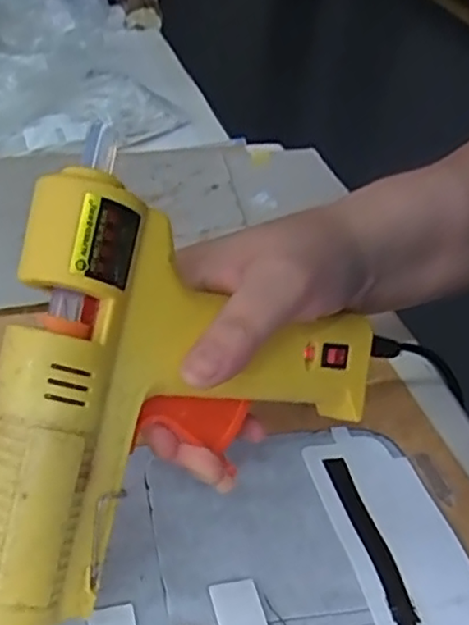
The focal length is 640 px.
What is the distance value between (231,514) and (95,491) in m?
0.083

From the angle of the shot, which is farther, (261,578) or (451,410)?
(451,410)

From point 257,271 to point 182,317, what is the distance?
0.035 metres

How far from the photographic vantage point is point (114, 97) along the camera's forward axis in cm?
72.4

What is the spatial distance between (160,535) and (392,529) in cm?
10.6

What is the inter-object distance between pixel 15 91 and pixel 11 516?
0.542 metres

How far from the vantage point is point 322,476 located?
0.308 meters

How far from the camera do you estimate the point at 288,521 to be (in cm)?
28.2

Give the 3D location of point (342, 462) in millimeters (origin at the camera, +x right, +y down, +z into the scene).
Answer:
(53, 76, 317)

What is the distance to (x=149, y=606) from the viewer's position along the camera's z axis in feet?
0.781

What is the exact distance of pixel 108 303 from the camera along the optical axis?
219mm

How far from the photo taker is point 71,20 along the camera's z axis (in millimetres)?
728

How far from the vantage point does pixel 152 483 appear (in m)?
0.291

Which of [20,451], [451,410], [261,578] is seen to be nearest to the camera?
[20,451]

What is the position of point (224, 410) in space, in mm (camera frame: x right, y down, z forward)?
(-5, 42, 264)

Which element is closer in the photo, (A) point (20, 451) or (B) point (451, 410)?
(A) point (20, 451)

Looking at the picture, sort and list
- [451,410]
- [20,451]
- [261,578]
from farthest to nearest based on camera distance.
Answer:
[451,410] > [261,578] > [20,451]

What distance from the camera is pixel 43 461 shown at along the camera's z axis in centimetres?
20.1

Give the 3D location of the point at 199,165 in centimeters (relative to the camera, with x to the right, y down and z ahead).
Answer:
(-3.2, -11.1, 54.7)

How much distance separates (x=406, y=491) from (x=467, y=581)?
5.1 centimetres

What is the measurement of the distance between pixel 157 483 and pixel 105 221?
13.3 centimetres

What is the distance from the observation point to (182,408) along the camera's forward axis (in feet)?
0.832
